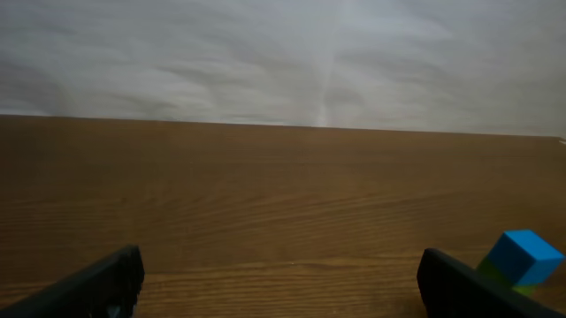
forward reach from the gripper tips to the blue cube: 9cm
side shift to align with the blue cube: 17cm right
